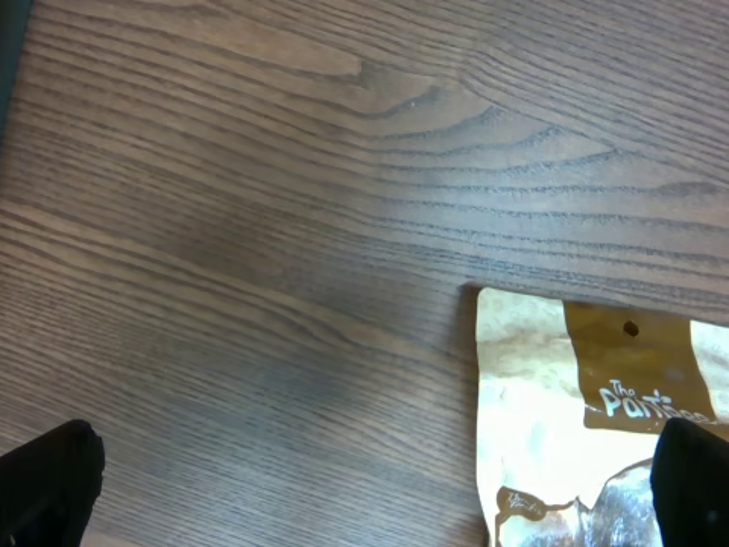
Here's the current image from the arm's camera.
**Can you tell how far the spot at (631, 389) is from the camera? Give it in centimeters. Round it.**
24 cm or so.

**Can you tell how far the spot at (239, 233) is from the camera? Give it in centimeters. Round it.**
25 cm or so.

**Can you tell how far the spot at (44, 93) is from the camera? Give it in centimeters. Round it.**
25 cm or so.

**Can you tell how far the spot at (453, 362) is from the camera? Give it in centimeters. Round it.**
26 cm or so.

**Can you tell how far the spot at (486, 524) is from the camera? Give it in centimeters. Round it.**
27 cm or so.

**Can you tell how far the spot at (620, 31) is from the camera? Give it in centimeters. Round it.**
24 cm or so.

